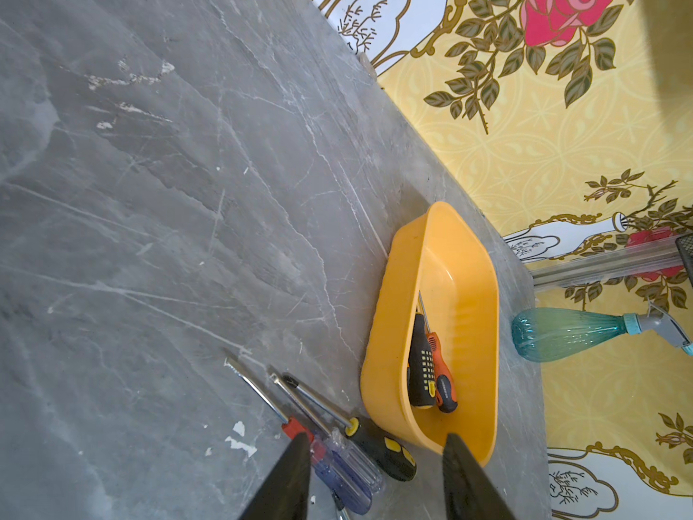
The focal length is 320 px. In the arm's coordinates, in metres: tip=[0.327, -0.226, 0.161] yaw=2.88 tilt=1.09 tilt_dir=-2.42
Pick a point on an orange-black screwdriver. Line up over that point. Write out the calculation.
Orange-black screwdriver: pixel (447, 402)
Going straight down, the gripper lands at: (187, 425)
Error right in the image ≈ 0.257 m
Error up in the image ≈ 0.009 m
Image right, in the arm's axes = (cos(yaw), sin(yaw)) = (cos(2.88), sin(2.88)) = (-0.966, 0.259)
Image up, in the arm's axes = (-sin(yaw), cos(yaw)) = (-0.259, -0.966)
Move = error right · image right + error up · image up = 0.257 · (-0.966, 0.259) + 0.009 · (-0.259, -0.966) = (-0.251, 0.058) m
Target = tip + move = (0.327, -0.226) + (-0.251, 0.058) = (0.076, -0.168) m
Distance to move = √((-0.251)² + 0.058²) = 0.258 m
Already lined up (within 0.02 m)? 0.258 ≥ 0.02, so no
